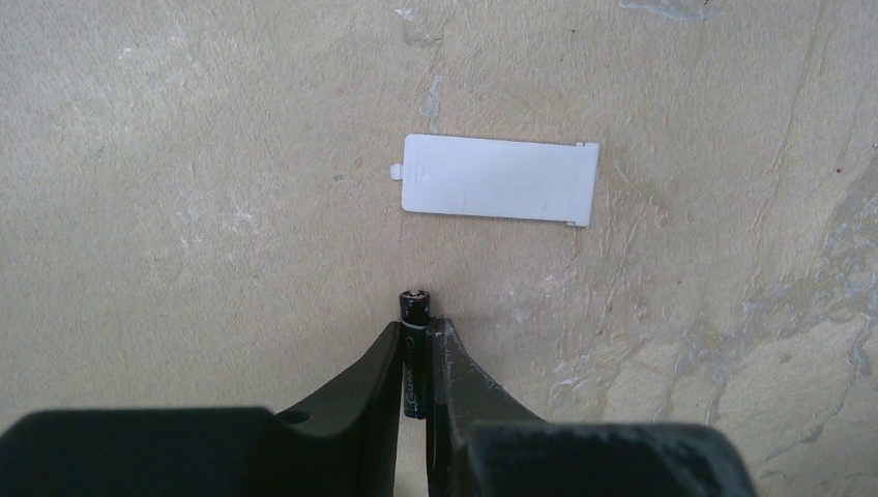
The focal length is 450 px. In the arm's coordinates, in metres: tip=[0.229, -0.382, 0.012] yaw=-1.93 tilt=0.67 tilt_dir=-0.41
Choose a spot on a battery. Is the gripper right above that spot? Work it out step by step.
Battery: at (415, 297)
Where the gripper would land: (422, 322)
Error right in the picture ≈ -0.002 m
Error up in the picture ≈ 0.011 m
Picture right, in the arm's axes = (cos(yaw), sin(yaw)) = (cos(-1.93), sin(-1.93)) = (-0.352, -0.936)
Picture up, in the arm's axes = (-sin(yaw), cos(yaw)) = (0.936, -0.352)
Move = error right × picture right + error up × picture up = -0.002 × (-0.352, -0.936) + 0.011 × (0.936, -0.352) = (0.011, -0.002) m
Target = tip + move = (0.229, -0.382) + (0.011, -0.002) = (0.240, -0.384) m
Distance to move = √(0.011² + (-0.002)²) = 0.011 m
Lined up (within 0.02 m)? 0.011 < 0.02, so yes
